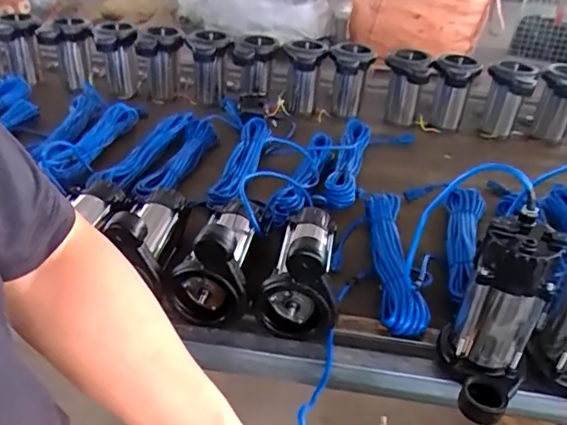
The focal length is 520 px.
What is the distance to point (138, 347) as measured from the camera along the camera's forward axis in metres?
0.42

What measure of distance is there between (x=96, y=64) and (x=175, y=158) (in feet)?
2.27

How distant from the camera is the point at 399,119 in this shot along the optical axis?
5.212 ft

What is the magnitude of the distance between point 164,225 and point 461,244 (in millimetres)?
536

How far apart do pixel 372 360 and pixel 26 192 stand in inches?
21.72

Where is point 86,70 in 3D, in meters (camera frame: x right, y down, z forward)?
(-0.589, -0.424, 1.549)

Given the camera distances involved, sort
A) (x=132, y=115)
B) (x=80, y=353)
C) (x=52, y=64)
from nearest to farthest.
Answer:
(x=80, y=353), (x=132, y=115), (x=52, y=64)

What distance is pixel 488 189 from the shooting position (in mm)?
1243

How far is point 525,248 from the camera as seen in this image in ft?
2.03

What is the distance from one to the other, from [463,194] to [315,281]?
1.669ft

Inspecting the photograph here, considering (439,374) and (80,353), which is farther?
(439,374)

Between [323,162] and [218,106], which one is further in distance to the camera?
[218,106]

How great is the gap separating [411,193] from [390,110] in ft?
1.66

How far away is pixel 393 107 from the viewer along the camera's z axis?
62.10 inches

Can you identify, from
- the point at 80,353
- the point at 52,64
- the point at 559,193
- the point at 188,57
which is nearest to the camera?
the point at 80,353

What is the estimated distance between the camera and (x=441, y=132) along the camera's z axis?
4.668 feet

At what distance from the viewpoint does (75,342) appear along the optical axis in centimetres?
40.9

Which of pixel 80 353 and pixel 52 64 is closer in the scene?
pixel 80 353

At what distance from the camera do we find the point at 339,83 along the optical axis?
1.53 m

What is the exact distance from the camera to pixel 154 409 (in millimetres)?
418

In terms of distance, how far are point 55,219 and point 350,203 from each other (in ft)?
2.41

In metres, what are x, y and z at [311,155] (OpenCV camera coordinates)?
(0.064, -0.129, 1.173)

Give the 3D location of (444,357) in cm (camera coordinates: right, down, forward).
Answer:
(22.7, 20.5, 73.4)
